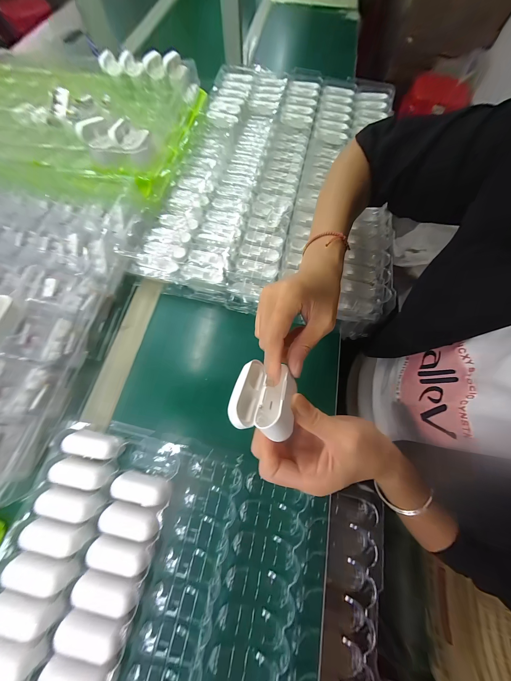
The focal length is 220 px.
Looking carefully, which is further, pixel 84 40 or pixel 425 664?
pixel 84 40

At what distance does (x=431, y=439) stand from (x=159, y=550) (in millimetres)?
324

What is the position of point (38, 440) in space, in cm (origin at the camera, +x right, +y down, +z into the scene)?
(-27.3, 12.7, 28.1)

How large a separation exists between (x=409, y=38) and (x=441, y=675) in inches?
85.54

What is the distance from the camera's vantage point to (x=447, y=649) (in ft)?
1.71

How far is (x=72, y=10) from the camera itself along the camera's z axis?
2.414 feet

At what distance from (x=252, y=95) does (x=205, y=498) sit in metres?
0.76

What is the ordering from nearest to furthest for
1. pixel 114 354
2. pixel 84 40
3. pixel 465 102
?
pixel 114 354, pixel 84 40, pixel 465 102

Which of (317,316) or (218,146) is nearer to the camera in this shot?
(317,316)

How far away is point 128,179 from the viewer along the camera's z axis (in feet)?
1.11

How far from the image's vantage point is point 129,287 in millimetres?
353

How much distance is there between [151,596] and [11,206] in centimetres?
55.8

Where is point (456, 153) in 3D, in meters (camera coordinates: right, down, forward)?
(0.191, -0.178, 0.212)

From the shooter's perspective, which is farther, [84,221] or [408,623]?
[408,623]

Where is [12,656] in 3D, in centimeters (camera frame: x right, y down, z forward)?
(-22.1, 28.7, 20.3)

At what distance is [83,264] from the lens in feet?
1.08

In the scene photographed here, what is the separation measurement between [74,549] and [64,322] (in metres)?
0.27

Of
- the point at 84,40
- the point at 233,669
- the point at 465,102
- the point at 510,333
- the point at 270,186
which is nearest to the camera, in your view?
the point at 510,333

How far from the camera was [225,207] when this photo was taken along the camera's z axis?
0.38 metres

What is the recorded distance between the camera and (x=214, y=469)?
27.6 centimetres

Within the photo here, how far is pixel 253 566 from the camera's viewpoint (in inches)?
9.61

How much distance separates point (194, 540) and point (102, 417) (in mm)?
191

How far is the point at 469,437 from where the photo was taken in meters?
0.20
